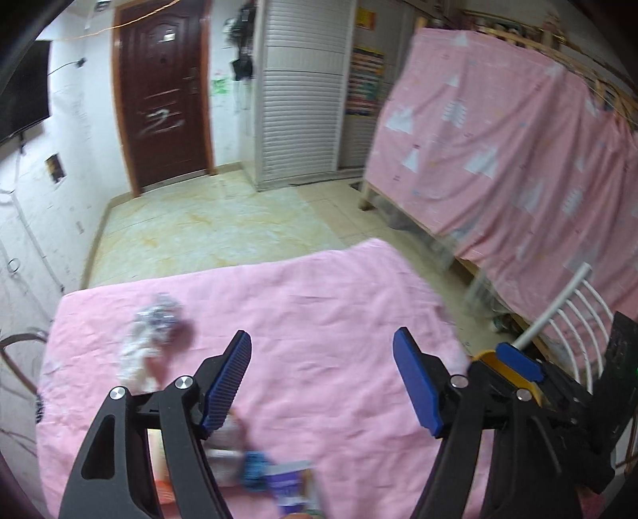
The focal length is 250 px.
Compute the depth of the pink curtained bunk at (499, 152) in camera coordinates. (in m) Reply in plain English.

Somewhere near 0.89 m.

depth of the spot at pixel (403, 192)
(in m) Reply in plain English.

1.46 m or so.

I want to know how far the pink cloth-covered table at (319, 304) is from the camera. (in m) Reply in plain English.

Roughly 0.30 m from the viewpoint.

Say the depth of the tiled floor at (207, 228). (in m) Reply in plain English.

Looks like 1.59 m.

